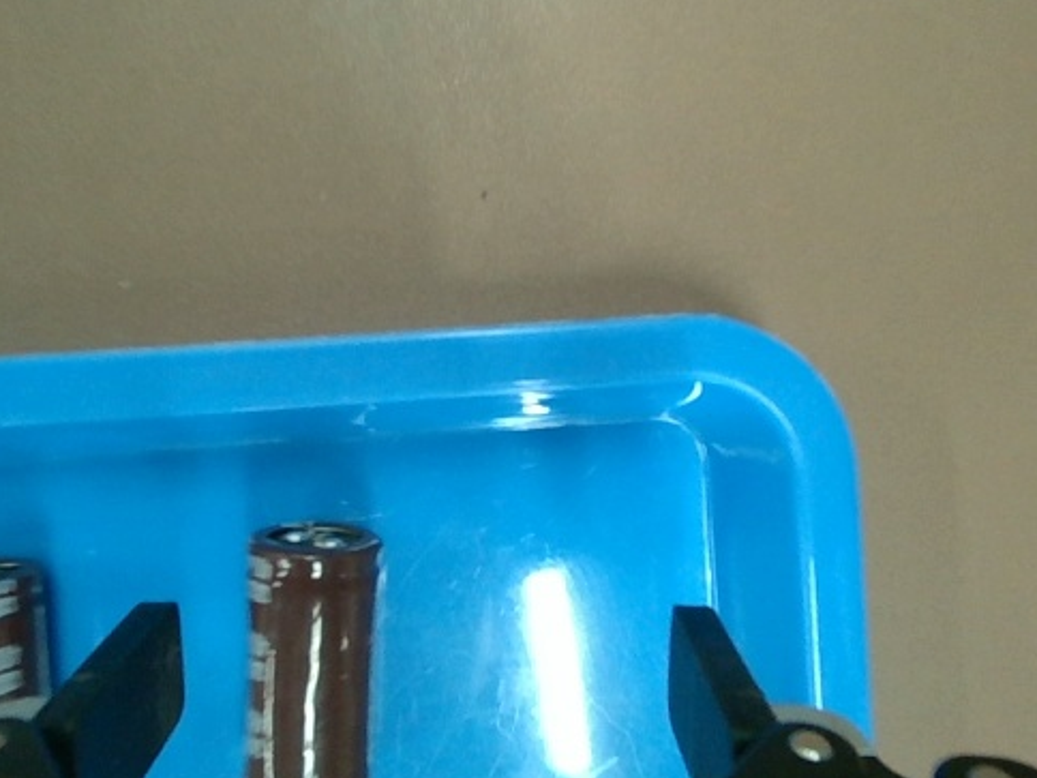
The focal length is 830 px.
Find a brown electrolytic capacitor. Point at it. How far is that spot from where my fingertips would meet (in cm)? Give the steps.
Where the fingertips would meet: at (426, 651), depth ~ 16.4 cm
Brown electrolytic capacitor: at (313, 669), depth ~ 17.3 cm
Forward = object depth - fingertip depth = 17.3 - 16.4 = 0.9 cm
Right of the fingertips ~ -2.4 cm
Down from the fingertips ~ 0.7 cm
Straight-line distance = sqrt(forward**2 + right**2 + down**2) = sqrt(0.9**2 + (-2.4)**2 + 0.7**2) = 2.7 cm
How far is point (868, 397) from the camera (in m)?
0.212
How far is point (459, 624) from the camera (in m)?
0.204
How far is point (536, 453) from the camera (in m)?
0.205
